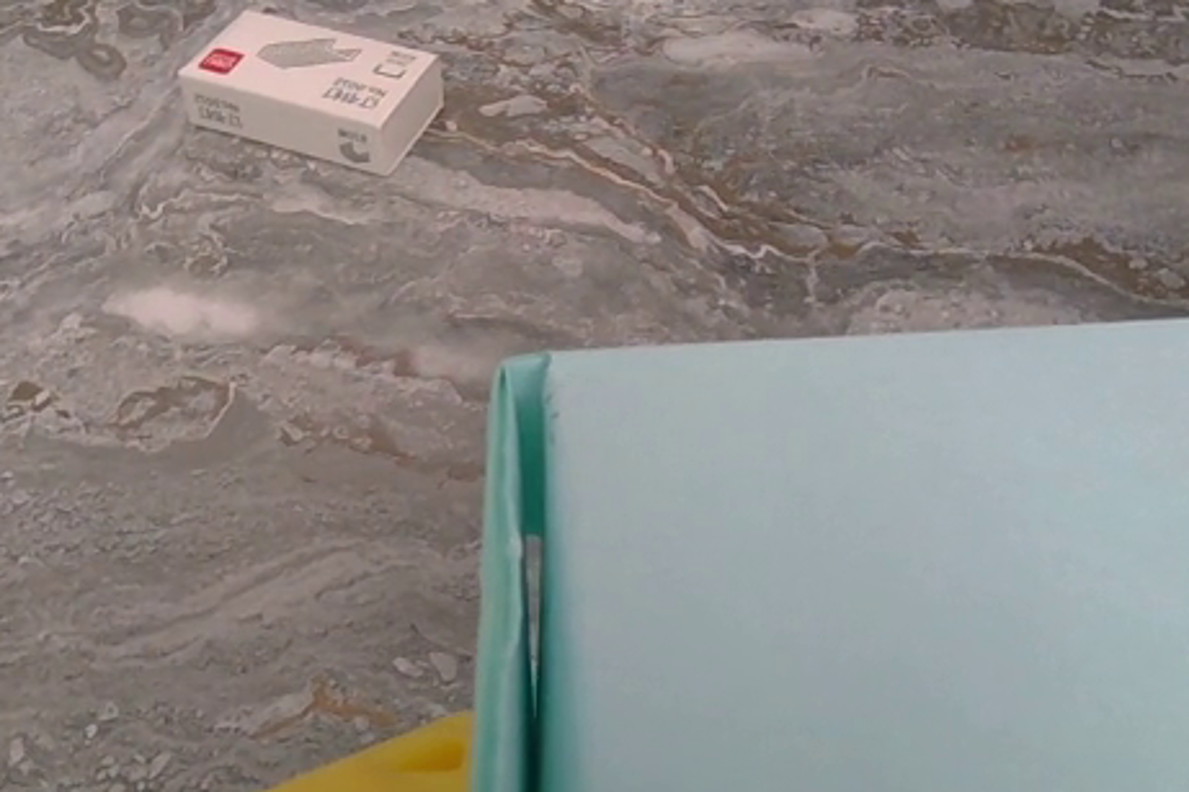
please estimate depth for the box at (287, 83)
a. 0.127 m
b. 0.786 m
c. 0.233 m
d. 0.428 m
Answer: c
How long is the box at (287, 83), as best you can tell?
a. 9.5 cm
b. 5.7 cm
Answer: b
